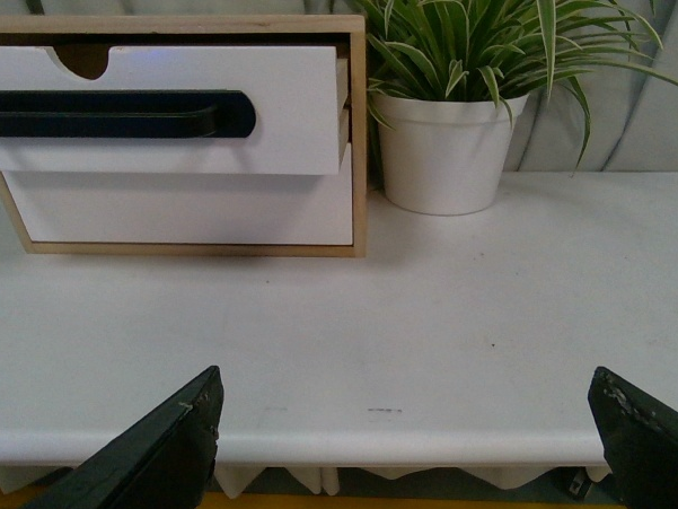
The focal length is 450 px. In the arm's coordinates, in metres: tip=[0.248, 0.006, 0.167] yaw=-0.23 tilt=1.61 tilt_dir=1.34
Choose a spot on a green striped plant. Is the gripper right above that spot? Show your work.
Green striped plant: pixel (441, 50)
Where the gripper would land: below the picture
Gap right in the picture: about 0.076 m
Gap up in the picture: about 0.437 m
Picture right, in the arm's axes = (cos(yaw), sin(yaw)) = (cos(-0.23), sin(-0.23)) = (0.974, -0.228)
Picture up, in the arm's axes = (-sin(yaw), cos(yaw)) = (0.228, 0.974)
Move = gap right * picture right + gap up * picture up = 0.076 * (0.974, -0.228) + 0.437 * (0.228, 0.974) = (0.174, 0.408) m
Target = tip + move = (0.248, 0.006) + (0.174, 0.408) = (0.422, 0.414) m
Length of the move = sqrt(0.174^2 + 0.408^2) = 0.444 m
Lined up (within 0.02 m)? 0.444 >= 0.02, so no
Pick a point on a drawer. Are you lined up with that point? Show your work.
Drawer: pixel (296, 85)
Where the gripper would land: below the picture
Gap right in the picture: about -0.047 m
Gap up in the picture: about 0.222 m
Picture right, in the arm's axes = (cos(yaw), sin(yaw)) = (cos(-0.23), sin(-0.23)) = (0.974, -0.228)
Picture up, in the arm's axes = (-sin(yaw), cos(yaw)) = (0.228, 0.974)
Move = gap right * picture right + gap up * picture up = -0.047 * (0.974, -0.228) + 0.222 * (0.228, 0.974) = (0.005, 0.227) m
Target = tip + move = (0.248, 0.006) + (0.005, 0.227) = (0.253, 0.233) m
Length of the move = sqrt(0.005^2 + 0.227^2) = 0.227 m
Lined up (within 0.02 m)? 0.227 >= 0.02, so no
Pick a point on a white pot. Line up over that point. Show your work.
White pot: pixel (443, 149)
Where the gripper would land: below the picture
Gap right in the picture: about 0.081 m
Gap up in the picture: about 0.410 m
Picture right, in the arm's axes = (cos(yaw), sin(yaw)) = (cos(-0.23), sin(-0.23)) = (0.974, -0.228)
Picture up, in the arm's axes = (-sin(yaw), cos(yaw)) = (0.228, 0.974)
Move = gap right * picture right + gap up * picture up = 0.081 * (0.974, -0.228) + 0.410 * (0.228, 0.974) = (0.172, 0.381) m
Target = tip + move = (0.248, 0.006) + (0.172, 0.381) = (0.420, 0.387) m
Length of the move = sqrt(0.172^2 + 0.381^2) = 0.418 m
Lined up already (within 0.02 m)? 0.418 >= 0.02, so no
